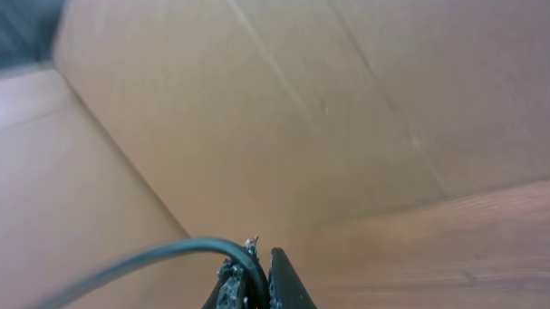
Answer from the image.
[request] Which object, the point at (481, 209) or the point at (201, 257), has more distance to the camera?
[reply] The point at (201, 257)
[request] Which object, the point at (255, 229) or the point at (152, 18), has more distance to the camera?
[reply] The point at (255, 229)
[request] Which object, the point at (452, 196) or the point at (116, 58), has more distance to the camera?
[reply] The point at (116, 58)
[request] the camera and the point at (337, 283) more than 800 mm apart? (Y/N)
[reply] N
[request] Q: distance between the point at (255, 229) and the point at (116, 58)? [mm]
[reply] 576 mm
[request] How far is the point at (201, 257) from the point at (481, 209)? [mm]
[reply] 798 mm
